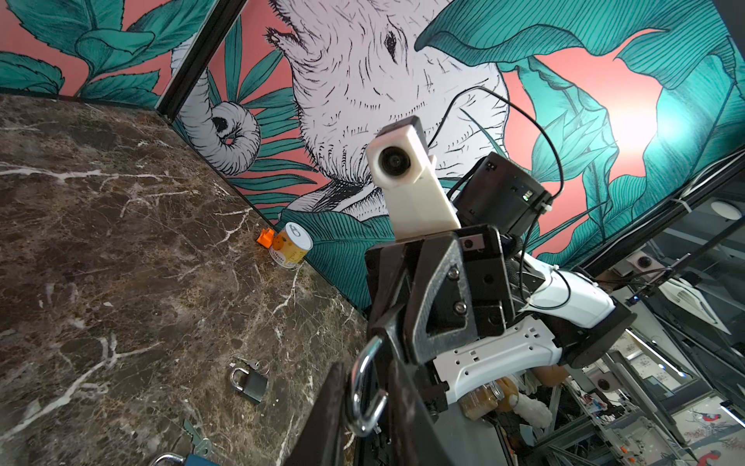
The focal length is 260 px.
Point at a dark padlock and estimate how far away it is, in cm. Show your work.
Pixel: (252, 390)
Opposite edges: (231, 371), (264, 393)
Span in the image = √((264 − 231)² + (393 − 371)²) = 40 px
Real span ≈ 5.3 cm
Depth = focal length × real span / span in the image = 260 × 5.3 / 40 = 34.5 cm
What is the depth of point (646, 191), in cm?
61.5
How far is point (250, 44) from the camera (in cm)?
61.8
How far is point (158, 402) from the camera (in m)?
0.28
